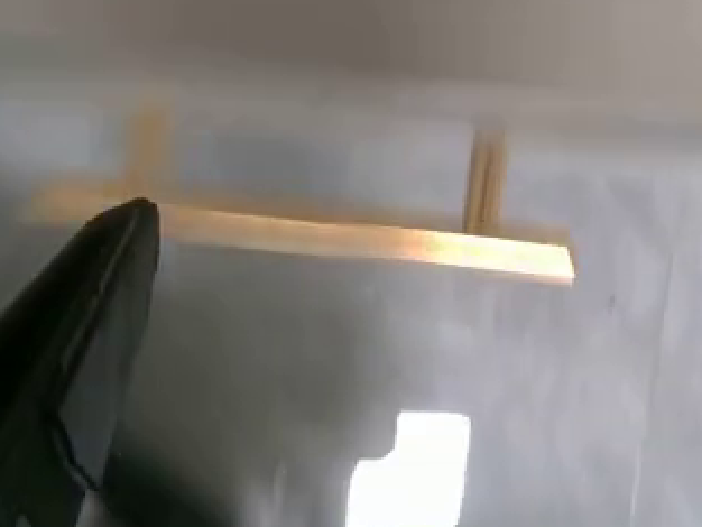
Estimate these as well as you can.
Prompt: depth from camera for pixel column 198, row 173
I need it in mm. Just the number.
Response: 241

Prompt: Estimate the true distance between pixel column 548, row 218 and pixel column 671, row 252. I need it in mm. Just the number.
Response: 45

Prompt: From the camera, how far is pixel column 671, row 252? I need it in mm. Just the number.
Response: 245

Prompt: Given pixel column 362, row 512 and pixel column 548, row 218, return the one closer to the camera.
Response: pixel column 548, row 218

Prompt: Give the depth of pixel column 626, row 494 relative to the camera. I need it in mm. Just the number.
Response: 272

Prompt: Find the distance between pixel column 561, row 359 and the camera. I need it in mm. Just the number.
Response: 261

Prompt: Please tell me the depth of pixel column 570, row 391 as seen from the camera. I need it in mm. Just the number.
Response: 263

Prompt: How distant is pixel column 561, row 359 from pixel column 626, row 494? I need it in mm. Just the number.
Response: 61

